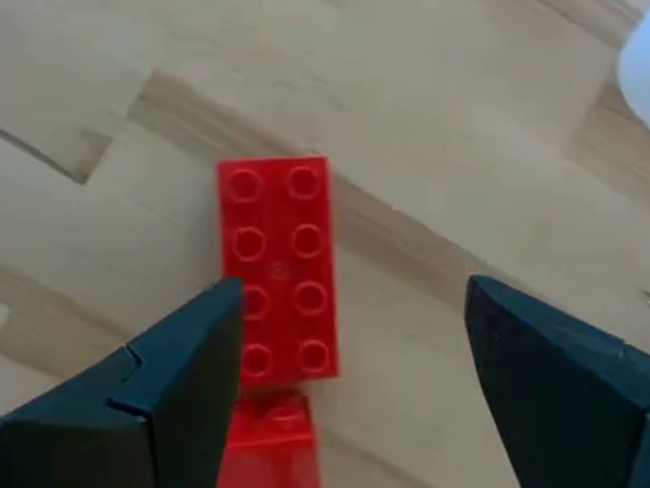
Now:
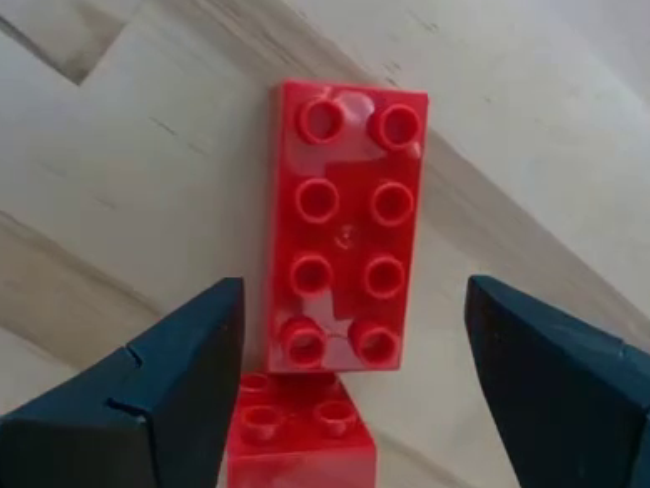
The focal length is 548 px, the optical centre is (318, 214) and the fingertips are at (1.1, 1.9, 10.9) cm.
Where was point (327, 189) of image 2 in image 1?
[255, 235]
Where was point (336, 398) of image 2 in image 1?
[284, 401]
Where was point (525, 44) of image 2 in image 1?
[419, 107]
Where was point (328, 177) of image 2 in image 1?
[255, 226]
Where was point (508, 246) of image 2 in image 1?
[435, 268]
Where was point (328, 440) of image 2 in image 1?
[277, 434]
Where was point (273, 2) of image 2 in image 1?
[218, 107]
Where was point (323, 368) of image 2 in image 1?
[271, 376]
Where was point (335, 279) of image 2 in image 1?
[271, 303]
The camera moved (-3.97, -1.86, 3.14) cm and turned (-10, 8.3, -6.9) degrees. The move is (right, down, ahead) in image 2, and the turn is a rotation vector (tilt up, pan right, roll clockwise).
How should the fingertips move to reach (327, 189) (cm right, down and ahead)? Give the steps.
In image 1: (255, 235)
Lens distortion: small
With the camera's turn undone = (255, 235) rotated by (10, -8.3, 6.9) degrees = (175, 125)
Parallax in x = 175 - 327 = -152 px
Pixels from centre = 175 - 318 = -143 px
Depth = (focal length * move right - pixels from centre * move ahead) / parallax = (548 * (-3.97) - (-143) * 3.14) / (-152) = (-2175.56 - (-449.02)) / (-152) = -1726.54 / (-152) = 11.4 cm
Right of the camera = (x - centre x) * depth / focal length = (327 - 318) * 11.4 / 548 = 0.2 cm
Down from the camera = (y - centre y) * depth / focal length = (189 - 214) * 11.4 / 548 = -0.5 cm
Offset = (right, down, depth) - fingertips = (0.2, -0.5, 11.4) - (1.1, 1.9, 10.9) = (-0.9, -2.4, 0.5) cm
If I closed now, would that point be between the fingertips? no
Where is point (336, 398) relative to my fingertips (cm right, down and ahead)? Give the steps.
In image 1: (284, 401)
Lens distortion: small
With the camera's turn undone = (284, 401) rotated by (10, -8.3, 6.9) degrees = (190, 292)
Parallax in x = 190 - 336 = -146 px
Pixels from centre = 190 - 318 = -128 px
Depth = (focal length * move right - pixels from centre * move ahead) / parallax = (548 * (-3.97) - (-128) * 3.14) / (-146) = (-2175.56 - (-401.92)) / (-146) = -1773.64 / (-146) = 12.1 cm
Right of the camera = (x - centre x) * depth / focal length = (336 - 318) * 12.1 / 548 = 0.4 cm
Down from the camera = (y - centre y) * depth / focal length = (398 - 214) * 12.1 / 548 = 4.1 cm
Offset = (right, down, depth) - fingertips = (0.4, 4.1, 12.1) - (1.1, 1.9, 10.9) = (-0.7, 2.2, 1.2) cm
If I closed now, would that point be between the fingertips? no
